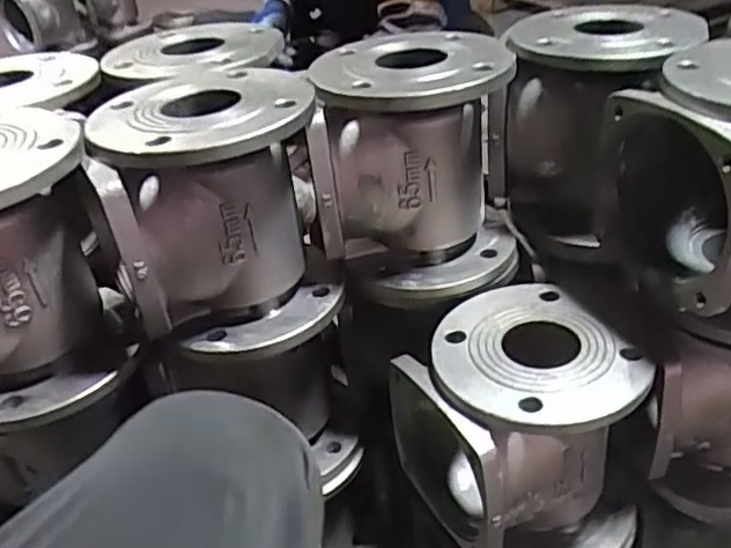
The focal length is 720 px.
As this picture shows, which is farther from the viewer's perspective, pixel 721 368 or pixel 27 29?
pixel 27 29

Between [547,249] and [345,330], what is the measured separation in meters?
0.231

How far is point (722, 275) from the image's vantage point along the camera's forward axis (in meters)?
0.510

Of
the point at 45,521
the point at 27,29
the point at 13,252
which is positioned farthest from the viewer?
the point at 27,29

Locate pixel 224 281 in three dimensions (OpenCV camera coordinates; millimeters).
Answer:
(-113, 6, 586)

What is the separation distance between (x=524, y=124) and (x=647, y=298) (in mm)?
243

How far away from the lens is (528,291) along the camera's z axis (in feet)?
2.105

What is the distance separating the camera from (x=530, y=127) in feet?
2.378

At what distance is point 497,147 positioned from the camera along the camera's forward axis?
72.7 centimetres

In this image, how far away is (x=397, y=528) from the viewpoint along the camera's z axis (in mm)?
855

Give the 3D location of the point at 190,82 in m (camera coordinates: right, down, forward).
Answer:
(-0.144, -0.158, 0.601)

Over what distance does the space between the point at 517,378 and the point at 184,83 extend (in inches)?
14.29

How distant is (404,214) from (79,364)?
296mm

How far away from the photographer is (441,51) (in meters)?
0.625

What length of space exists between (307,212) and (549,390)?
414 mm

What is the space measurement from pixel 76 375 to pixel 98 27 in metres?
1.297

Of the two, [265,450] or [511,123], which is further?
[511,123]

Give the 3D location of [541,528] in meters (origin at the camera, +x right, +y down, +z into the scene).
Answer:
(0.154, 0.223, 0.621)

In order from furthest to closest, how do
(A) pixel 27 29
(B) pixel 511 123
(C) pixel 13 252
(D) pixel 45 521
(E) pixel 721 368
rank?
(A) pixel 27 29 > (B) pixel 511 123 > (E) pixel 721 368 > (C) pixel 13 252 > (D) pixel 45 521

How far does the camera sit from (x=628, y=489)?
0.671m

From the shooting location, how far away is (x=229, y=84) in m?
0.597

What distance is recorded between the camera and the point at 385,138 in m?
0.586

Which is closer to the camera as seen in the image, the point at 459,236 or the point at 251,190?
the point at 251,190
